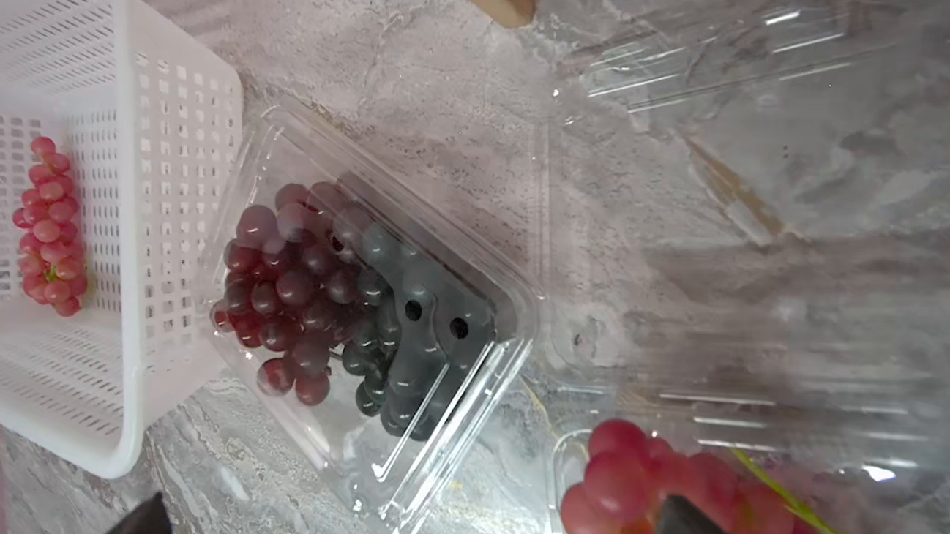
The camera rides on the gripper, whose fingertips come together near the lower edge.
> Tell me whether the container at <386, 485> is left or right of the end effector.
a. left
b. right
a
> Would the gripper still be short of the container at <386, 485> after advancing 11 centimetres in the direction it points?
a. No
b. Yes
b
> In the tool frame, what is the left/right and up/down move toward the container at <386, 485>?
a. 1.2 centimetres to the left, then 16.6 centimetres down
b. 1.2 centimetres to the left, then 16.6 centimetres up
a
